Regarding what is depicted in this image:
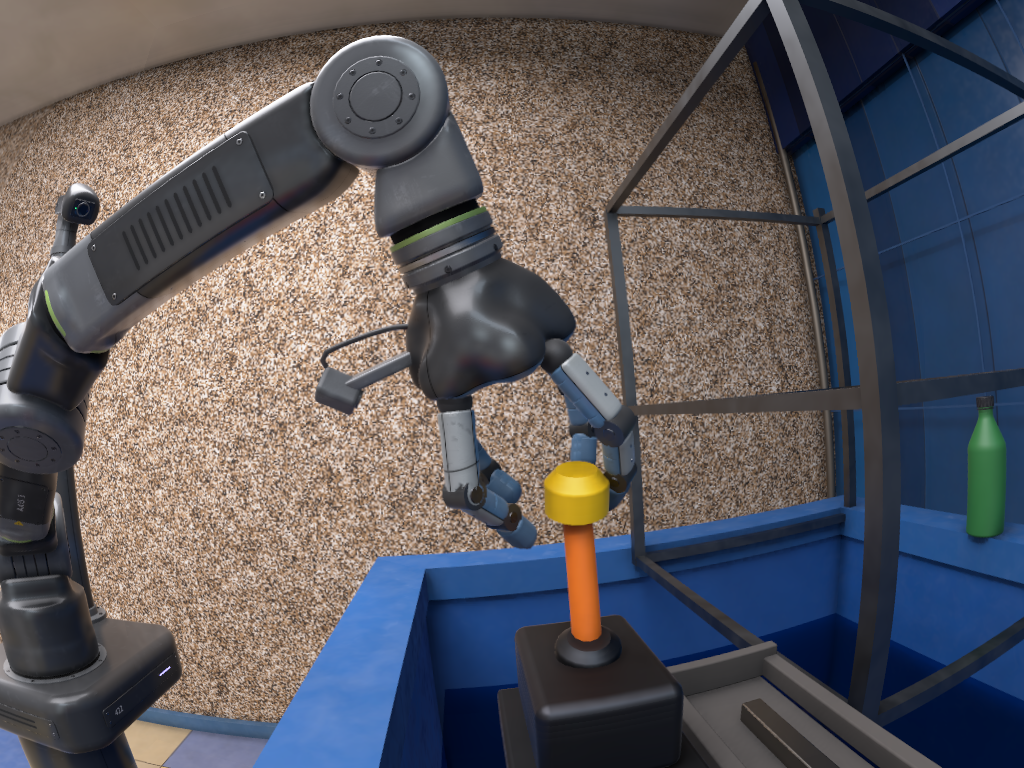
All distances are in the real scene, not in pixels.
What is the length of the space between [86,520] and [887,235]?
301.1cm

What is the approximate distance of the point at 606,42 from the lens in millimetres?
1781

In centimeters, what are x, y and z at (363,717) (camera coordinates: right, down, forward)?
(-13.0, 29.3, 38.5)

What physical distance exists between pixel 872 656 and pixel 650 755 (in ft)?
0.684

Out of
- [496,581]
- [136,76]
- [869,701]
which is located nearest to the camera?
[869,701]

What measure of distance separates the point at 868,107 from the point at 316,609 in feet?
8.266

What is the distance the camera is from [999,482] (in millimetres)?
547

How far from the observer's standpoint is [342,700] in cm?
41.4

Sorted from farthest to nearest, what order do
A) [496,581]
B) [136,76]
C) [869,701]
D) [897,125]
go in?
1. [136,76]
2. [897,125]
3. [496,581]
4. [869,701]

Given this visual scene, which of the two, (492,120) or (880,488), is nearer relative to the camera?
(880,488)

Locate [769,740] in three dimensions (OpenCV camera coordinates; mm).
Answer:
(184, 255, 283)

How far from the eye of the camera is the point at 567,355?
27.5 centimetres

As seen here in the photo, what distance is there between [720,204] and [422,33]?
4.343 ft

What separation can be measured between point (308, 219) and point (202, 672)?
5.502 ft

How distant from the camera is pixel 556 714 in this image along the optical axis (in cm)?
22.3

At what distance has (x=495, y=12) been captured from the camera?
171.5 cm

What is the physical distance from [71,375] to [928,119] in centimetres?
183.2

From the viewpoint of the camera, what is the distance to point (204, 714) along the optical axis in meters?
1.472

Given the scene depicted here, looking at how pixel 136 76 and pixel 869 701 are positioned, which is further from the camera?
pixel 136 76

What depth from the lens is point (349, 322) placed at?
5.326 ft

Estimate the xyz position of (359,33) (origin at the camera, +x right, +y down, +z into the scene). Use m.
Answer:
(-0.600, -1.379, 1.691)

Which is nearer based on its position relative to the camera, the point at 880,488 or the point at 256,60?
the point at 880,488

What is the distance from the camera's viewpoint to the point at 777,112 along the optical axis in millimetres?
1749
